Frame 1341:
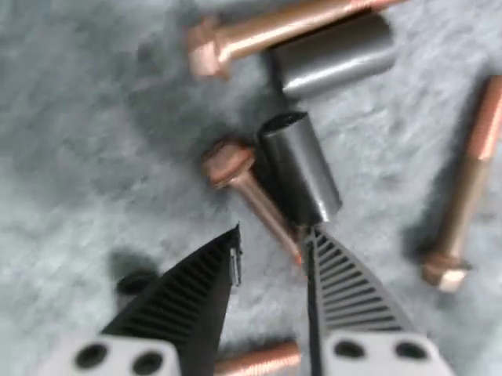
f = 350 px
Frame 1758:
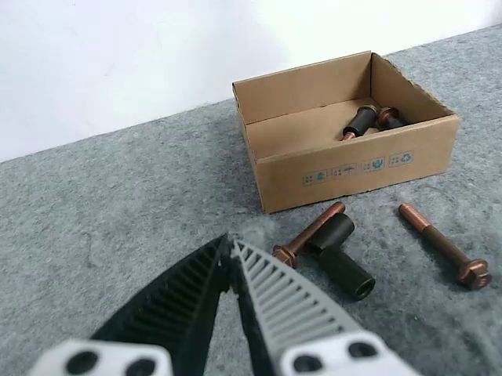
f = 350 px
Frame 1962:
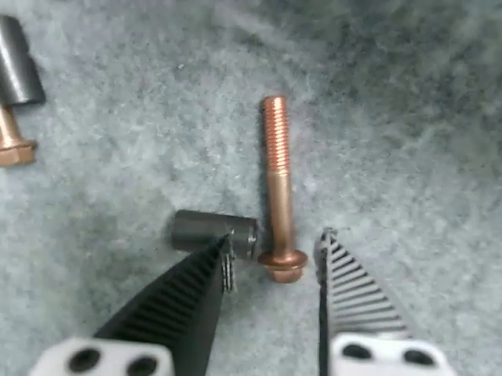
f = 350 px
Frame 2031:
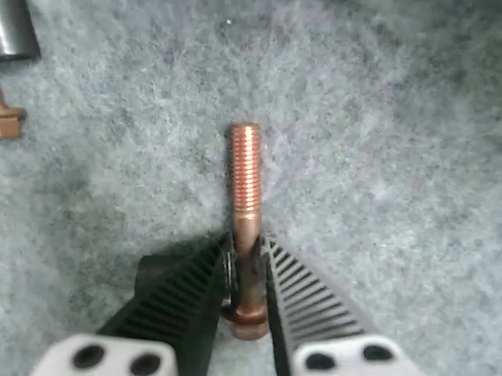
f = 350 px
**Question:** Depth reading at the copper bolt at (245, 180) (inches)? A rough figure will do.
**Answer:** The copper bolt at (245, 180) sits 4 inches from the camera.

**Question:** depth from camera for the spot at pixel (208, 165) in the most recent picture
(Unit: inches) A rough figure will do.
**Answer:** From the lens, the spot at pixel (208, 165) in the most recent picture is about 5 inches away.

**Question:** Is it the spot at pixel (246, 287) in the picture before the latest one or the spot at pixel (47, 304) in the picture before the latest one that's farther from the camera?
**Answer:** Comparing how far the spot at pixel (246, 287) in the picture before the latest one and the spot at pixel (47, 304) in the picture before the latest one are from the camera, the farther is the spot at pixel (47, 304) in the picture before the latest one.

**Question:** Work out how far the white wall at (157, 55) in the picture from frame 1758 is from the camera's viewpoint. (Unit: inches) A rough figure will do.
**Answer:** The image puts the white wall at (157, 55) in the picture from frame 1758 at a depth of 16 inches.

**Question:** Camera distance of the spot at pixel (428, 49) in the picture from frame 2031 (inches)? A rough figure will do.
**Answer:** The spot at pixel (428, 49) in the picture from frame 2031 has a depth from the camera of 4 inches.

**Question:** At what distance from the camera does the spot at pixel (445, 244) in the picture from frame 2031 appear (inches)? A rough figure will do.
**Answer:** In camera coordinates, the spot at pixel (445, 244) in the picture from frame 2031 has a depth of 5 inches.

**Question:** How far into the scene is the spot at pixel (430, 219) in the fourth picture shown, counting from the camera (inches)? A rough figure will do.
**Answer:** The estimated depth of the spot at pixel (430, 219) in the fourth picture shown from the camera is 5 inches.

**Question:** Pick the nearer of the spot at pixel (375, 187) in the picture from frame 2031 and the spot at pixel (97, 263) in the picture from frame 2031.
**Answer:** Weighing the spot at pixel (375, 187) in the picture from frame 2031 against the spot at pixel (97, 263) in the picture from frame 2031 for camera distance, the nearer is the spot at pixel (375, 187) in the picture from frame 2031.

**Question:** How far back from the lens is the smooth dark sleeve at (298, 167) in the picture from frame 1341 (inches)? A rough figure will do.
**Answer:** Looking through the camera, the smooth dark sleeve at (298, 167) in the picture from frame 1341 is about 4 inches away.

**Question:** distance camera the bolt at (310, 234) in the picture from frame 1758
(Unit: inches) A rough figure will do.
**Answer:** Seen from the camera, the bolt at (310, 234) in the picture from frame 1758 lies at a depth of 10 inches.

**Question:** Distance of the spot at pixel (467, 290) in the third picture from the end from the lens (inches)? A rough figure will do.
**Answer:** In camera coordinates, the spot at pixel (467, 290) in the third picture from the end has a depth of 8 inches.

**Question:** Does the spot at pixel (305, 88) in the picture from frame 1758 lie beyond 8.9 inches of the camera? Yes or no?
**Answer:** yes

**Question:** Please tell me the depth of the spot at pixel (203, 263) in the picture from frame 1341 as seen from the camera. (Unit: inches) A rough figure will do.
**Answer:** The camera's distance to the spot at pixel (203, 263) in the picture from frame 1341 comes out to 4 inches.

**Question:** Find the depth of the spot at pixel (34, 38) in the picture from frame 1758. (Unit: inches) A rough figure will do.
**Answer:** The camera is separated from the spot at pixel (34, 38) in the picture from frame 1758 by 15 inches.

